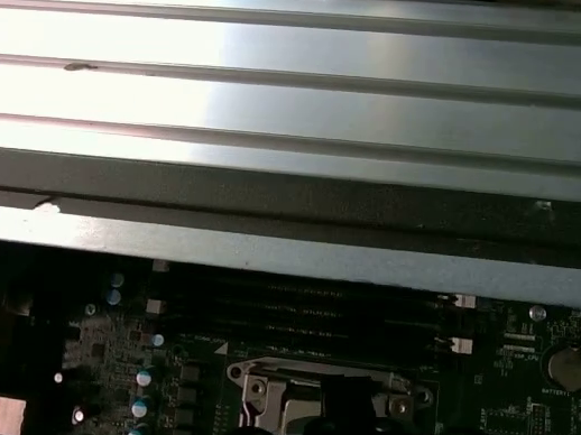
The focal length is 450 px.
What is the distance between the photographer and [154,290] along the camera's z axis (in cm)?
22.4

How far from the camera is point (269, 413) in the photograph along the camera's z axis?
217 millimetres

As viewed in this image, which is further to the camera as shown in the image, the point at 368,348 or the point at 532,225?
the point at 368,348

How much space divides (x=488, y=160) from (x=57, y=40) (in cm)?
28.3

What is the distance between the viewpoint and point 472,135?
249mm

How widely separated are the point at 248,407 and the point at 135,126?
0.178 metres

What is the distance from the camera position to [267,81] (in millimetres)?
270

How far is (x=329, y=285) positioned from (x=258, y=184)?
15.0 cm

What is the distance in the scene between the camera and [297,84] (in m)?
0.268

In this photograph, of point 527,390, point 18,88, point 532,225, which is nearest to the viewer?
point 532,225

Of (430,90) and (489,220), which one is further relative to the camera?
(430,90)

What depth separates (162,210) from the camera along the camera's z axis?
0.086 meters

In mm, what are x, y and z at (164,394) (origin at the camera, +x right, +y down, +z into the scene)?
(-64, 91, 232)

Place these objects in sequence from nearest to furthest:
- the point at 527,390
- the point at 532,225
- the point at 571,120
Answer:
the point at 532,225 < the point at 527,390 < the point at 571,120

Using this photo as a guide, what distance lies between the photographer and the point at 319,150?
25.9 centimetres

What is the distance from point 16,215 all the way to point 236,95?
19.7 centimetres

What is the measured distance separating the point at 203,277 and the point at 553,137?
0.207 meters

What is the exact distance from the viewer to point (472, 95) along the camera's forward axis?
0.829 feet

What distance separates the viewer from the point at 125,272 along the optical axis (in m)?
0.240

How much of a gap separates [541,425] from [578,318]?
0.054 metres

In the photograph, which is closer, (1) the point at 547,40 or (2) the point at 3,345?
(2) the point at 3,345

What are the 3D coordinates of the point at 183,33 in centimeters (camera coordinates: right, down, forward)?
(-6.8, -11.8, 28.2)

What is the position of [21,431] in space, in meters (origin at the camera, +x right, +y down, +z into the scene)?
(-0.123, 0.098, 0.210)
